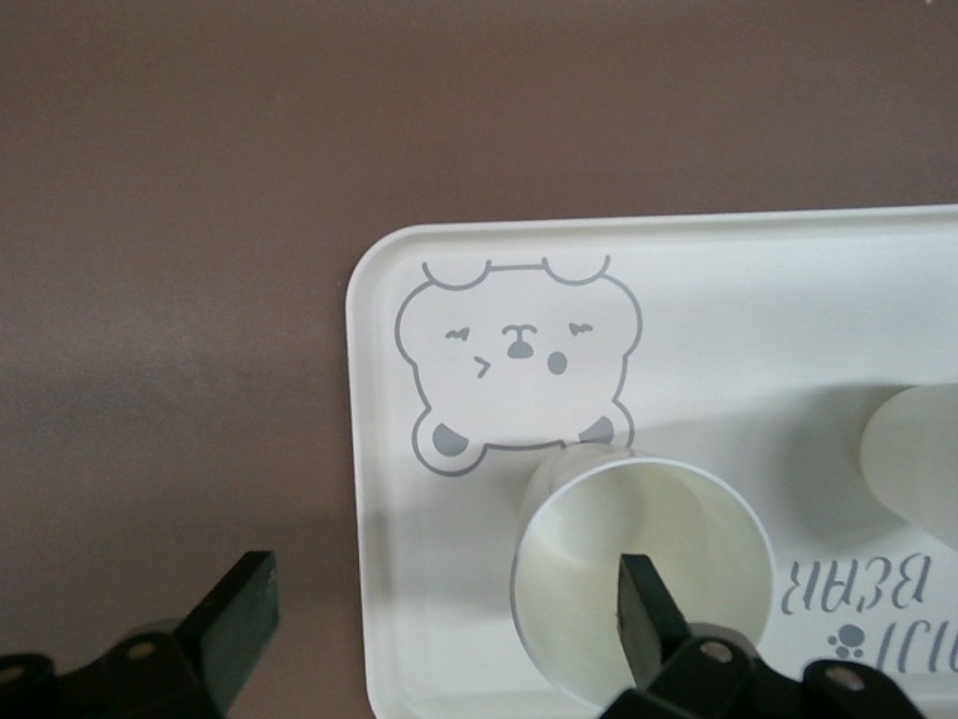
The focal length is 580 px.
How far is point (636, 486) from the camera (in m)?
0.24
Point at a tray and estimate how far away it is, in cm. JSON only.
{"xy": [734, 345], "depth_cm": 24.5}
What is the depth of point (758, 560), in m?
0.18
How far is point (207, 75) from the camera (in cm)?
24.3
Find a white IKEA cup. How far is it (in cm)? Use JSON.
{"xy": [909, 441], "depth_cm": 21.6}
